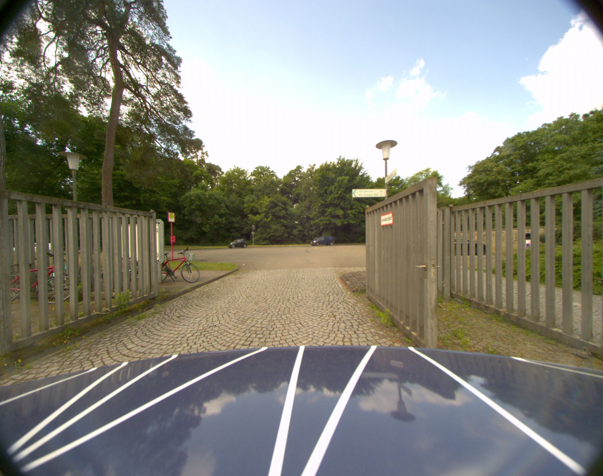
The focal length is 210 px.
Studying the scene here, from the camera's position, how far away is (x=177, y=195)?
1553 inches

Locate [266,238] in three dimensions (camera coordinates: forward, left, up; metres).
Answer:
(46.92, 8.00, 0.46)

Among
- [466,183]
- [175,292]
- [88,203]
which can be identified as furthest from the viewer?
[466,183]

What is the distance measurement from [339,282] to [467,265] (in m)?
3.96

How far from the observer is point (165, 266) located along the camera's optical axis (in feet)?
24.6

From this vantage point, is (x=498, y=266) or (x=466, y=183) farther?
(x=466, y=183)

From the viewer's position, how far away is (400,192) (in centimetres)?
5763

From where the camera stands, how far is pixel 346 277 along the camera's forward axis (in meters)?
8.17

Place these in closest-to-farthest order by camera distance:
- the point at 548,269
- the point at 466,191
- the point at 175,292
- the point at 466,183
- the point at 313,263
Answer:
the point at 548,269
the point at 175,292
the point at 313,263
the point at 466,183
the point at 466,191

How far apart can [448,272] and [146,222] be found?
724 centimetres

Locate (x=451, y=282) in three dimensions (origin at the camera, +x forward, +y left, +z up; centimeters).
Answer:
(496, -350, -97)

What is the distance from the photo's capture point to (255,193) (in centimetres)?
4836

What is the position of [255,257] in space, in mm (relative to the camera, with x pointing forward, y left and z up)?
(19463, 4340, -1543)

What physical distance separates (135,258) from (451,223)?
7504mm

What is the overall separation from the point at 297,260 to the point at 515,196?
34399 millimetres

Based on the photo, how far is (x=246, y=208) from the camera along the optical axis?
44567 millimetres

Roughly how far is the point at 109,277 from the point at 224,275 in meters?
5.78

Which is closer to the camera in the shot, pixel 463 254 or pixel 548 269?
pixel 548 269

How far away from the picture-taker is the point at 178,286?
7.52 metres

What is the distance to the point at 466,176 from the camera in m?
41.8

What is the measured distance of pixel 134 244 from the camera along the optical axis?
5.07 m

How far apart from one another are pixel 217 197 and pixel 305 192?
64.2ft

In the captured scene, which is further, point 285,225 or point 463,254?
point 285,225
